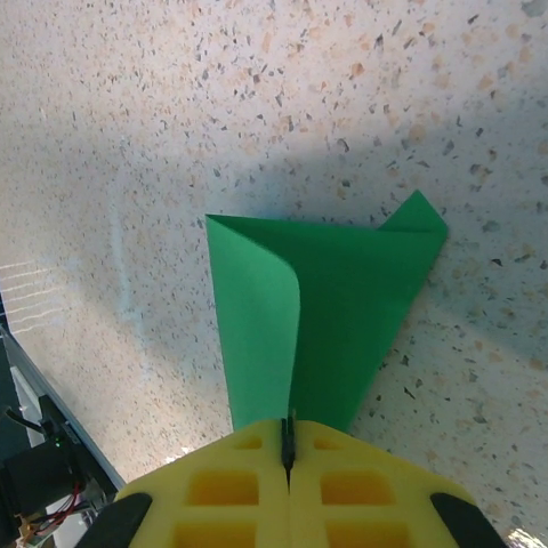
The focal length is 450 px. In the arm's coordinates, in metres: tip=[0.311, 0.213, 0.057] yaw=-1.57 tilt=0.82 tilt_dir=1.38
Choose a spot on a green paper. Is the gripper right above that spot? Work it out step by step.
Green paper: pixel (316, 297)
Spot straight below the gripper: (417, 362)
Gap right in the picture: about -0.017 m
Gap up in the picture: about 0.021 m
Picture right, in the arm's axes = (cos(yaw), sin(yaw)) = (cos(-1.57), sin(-1.57)) = (0.001, -1.000)
Picture up, in the arm's axes = (-sin(yaw), cos(yaw)) = (1.000, 0.001)
Move = gap right * picture right + gap up * picture up = -0.017 * (0.001, -1.000) + 0.021 * (1.000, 0.001) = (0.021, 0.017) m
Target = tip + move = (0.311, 0.213) + (0.021, 0.017) = (0.332, 0.230) m
Distance to move = sqrt(0.021^2 + 0.017^2) = 0.027 m
Lined up (within 0.02 m)? 0.027 >= 0.02, so no
